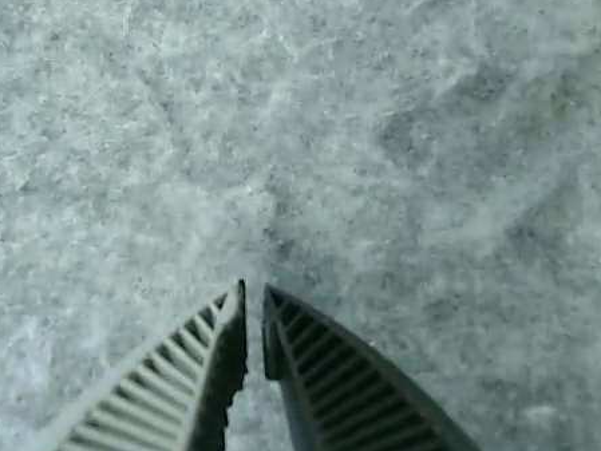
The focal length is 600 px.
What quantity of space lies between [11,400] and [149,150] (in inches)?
2.92

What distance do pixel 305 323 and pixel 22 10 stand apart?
0.128 m

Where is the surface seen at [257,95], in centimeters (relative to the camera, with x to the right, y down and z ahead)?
(-1.2, -3.6, 16.6)

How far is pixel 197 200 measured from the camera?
0.163 meters

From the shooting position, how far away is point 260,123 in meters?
0.165

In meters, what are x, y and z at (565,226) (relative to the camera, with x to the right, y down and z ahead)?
(0.068, 0.000, 0.153)

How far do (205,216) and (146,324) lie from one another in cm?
3.2

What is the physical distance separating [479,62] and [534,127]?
23mm

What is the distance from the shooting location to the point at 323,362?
0.110 meters

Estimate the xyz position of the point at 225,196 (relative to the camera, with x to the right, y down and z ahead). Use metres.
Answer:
(-0.020, -0.008, 0.162)

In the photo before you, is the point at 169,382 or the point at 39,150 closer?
the point at 169,382

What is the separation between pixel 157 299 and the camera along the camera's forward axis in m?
0.159

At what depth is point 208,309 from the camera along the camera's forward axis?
5.02 inches

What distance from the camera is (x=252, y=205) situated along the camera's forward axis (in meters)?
0.161

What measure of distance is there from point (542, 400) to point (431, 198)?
0.057 metres

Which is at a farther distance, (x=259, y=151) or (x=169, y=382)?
(x=259, y=151)

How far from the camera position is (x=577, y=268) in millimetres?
151

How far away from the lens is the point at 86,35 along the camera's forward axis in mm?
174

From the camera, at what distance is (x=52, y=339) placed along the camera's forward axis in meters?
0.160
